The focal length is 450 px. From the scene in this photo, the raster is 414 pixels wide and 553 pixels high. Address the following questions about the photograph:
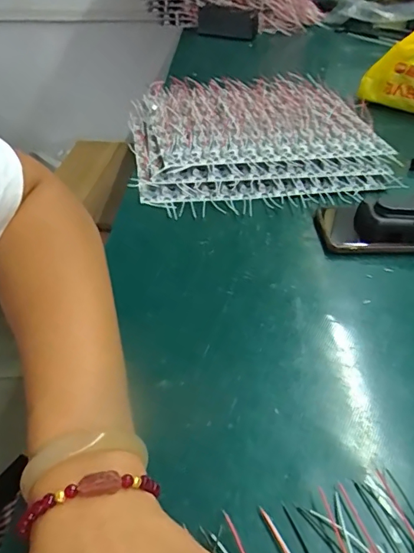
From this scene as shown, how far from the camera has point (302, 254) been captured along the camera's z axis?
443 mm

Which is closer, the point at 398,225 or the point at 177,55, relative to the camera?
the point at 398,225

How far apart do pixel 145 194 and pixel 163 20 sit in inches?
31.51

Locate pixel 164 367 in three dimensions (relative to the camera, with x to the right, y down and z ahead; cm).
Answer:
(-3.1, 6.7, 33.3)

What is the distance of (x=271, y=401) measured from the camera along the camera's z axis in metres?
0.31

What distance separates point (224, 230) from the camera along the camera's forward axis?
47.2cm

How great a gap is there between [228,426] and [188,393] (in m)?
0.04

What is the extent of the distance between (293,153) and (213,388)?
33.8cm

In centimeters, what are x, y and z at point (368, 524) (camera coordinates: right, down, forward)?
(9.3, 14.2, 25.1)

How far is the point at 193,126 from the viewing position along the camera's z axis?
0.59 metres

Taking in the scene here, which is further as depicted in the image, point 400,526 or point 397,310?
point 397,310

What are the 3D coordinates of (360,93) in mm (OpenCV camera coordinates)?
(254, -303, 750)

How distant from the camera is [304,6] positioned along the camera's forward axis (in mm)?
1099

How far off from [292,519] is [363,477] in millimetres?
52

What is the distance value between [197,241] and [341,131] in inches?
10.90

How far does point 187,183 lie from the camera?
52.2cm

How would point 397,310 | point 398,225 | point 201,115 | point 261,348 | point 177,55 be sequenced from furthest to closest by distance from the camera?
1. point 177,55
2. point 201,115
3. point 398,225
4. point 397,310
5. point 261,348

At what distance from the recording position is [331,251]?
44.3cm

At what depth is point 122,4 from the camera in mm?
1149

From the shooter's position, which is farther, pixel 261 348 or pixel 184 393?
pixel 261 348

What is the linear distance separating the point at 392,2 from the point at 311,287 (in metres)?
0.86

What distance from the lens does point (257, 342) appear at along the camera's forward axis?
13.98 inches

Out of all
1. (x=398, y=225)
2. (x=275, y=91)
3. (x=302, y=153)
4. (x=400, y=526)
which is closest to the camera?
(x=400, y=526)
